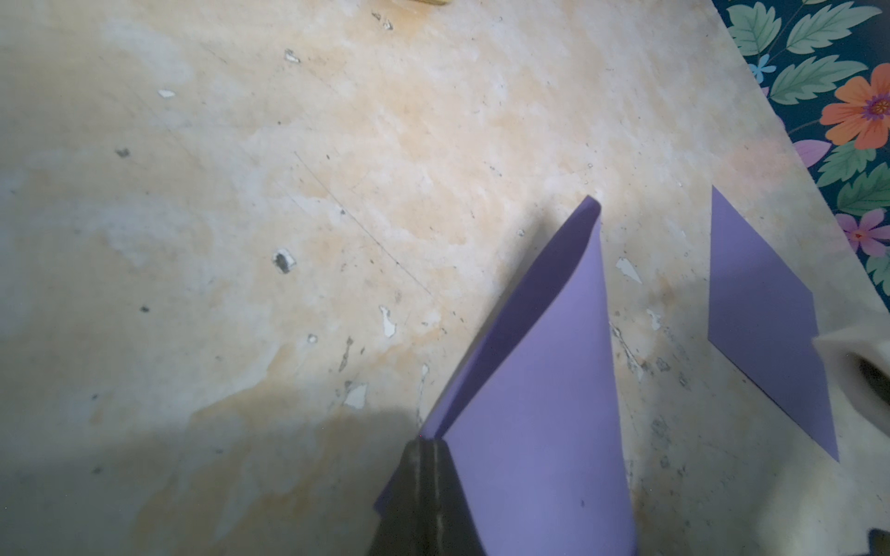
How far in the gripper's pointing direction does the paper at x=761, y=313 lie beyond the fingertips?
129 mm.

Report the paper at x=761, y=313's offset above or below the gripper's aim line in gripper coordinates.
Down: 35 mm.

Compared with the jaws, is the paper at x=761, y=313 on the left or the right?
Right.

